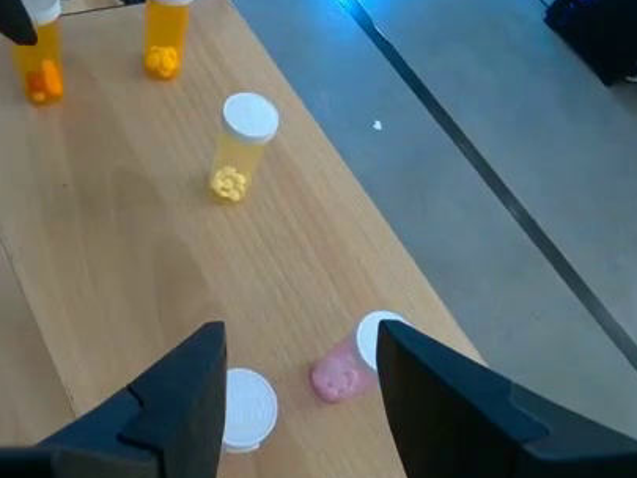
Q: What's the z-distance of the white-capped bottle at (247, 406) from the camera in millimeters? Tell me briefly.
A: Its depth is about 168 millimeters.
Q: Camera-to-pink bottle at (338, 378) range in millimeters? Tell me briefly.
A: 237 millimeters.
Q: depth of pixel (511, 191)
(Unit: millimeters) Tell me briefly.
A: About 1860 millimeters from the camera.
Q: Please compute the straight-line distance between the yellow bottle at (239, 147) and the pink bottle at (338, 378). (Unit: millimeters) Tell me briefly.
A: Somewhere around 117 millimeters.
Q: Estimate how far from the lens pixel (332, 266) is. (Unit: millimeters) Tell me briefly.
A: Close to 283 millimeters.
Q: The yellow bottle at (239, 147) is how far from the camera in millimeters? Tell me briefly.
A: Maybe 238 millimeters.
